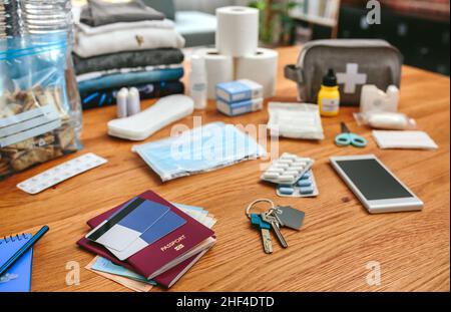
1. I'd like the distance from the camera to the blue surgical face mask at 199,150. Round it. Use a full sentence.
Seen from the camera, the blue surgical face mask at 199,150 lies at a depth of 41 inches.
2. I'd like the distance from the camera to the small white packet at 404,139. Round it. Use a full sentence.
Seen from the camera, the small white packet at 404,139 lies at a depth of 44 inches.
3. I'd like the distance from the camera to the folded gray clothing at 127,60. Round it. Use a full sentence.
Seen from the camera, the folded gray clothing at 127,60 lies at a depth of 48 inches.
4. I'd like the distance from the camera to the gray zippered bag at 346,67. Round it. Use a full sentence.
Seen from the camera, the gray zippered bag at 346,67 lies at a depth of 48 inches.
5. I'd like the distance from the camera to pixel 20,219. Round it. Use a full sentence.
Seen from the camera, pixel 20,219 lies at a depth of 35 inches.
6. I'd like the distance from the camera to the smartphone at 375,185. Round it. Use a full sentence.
Seen from the camera, the smartphone at 375,185 lies at a depth of 38 inches.
